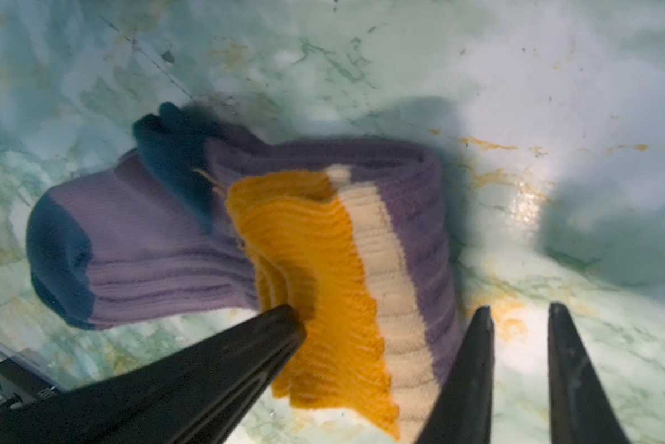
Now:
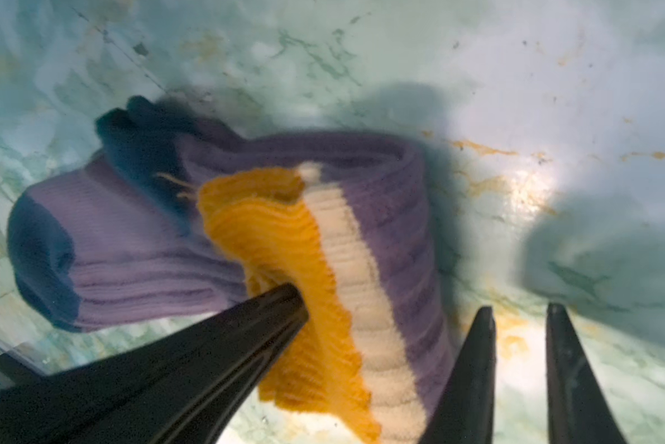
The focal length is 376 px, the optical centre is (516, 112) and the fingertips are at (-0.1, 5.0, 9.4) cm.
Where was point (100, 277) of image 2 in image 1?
[117, 275]
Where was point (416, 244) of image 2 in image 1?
[437, 235]
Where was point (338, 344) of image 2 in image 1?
[360, 332]
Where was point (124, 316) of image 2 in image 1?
[139, 313]
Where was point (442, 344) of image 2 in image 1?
[455, 329]
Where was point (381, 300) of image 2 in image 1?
[407, 287]
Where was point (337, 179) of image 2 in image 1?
[370, 178]
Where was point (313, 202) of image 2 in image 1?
[348, 199]
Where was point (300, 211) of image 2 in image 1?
[335, 208]
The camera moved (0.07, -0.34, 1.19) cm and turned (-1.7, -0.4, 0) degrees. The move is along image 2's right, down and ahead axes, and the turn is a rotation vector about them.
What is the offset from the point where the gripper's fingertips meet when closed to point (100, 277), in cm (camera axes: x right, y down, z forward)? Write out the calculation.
In image 1: (117, 275)
Lens distortion: small
Corrected for the turn = (117, 275) rotated by (1.7, 0.4, 0) degrees = (127, 261)
Disparity in x = 127 - 100 = 27 px
Pixels from centre = 127 - 516 = -389 px
Depth = (focal length * move right - pixels from centre * move ahead) / disparity = (376 * 0.07 - (-389) * 1.19) / 27 = (26.32 - (-462.91)) / 27 = 489.23 / 27 = 18.1 cm
Right of the camera ≈ -20.2 cm
Down from the camera ≈ 7.4 cm
Offset = (right, down, depth) - fingertips = (-20.2, 7.4, 18.1) - (-0.1, 5.0, 9.4) = (-20.1, 2.4, 8.7) cm
Between the fingers? no
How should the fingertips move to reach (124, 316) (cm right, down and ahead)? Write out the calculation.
In image 1: (139, 313)
Lens distortion: small
Corrected for the turn = (139, 313) rotated by (1.7, 0.4, 0) degrees = (150, 298)
Disparity in x = 150 - 124 = 26 px
Pixels from centre = 150 - 516 = -366 px
Depth = (focal length * move right - pixels from centre * move ahead) / disparity = (376 * 0.07 - (-366) * 1.19) / 26 = (26.32 - (-435.54)) / 26 = 461.86 / 26 = 17.8 cm
Right of the camera ≈ -18.7 cm
Down from the camera ≈ 9.1 cm
Offset = (right, down, depth) - fingertips = (-18.7, 9.1, 17.8) - (-0.1, 5.0, 9.4) = (-18.6, 4.1, 8.4) cm
Between the fingers? no
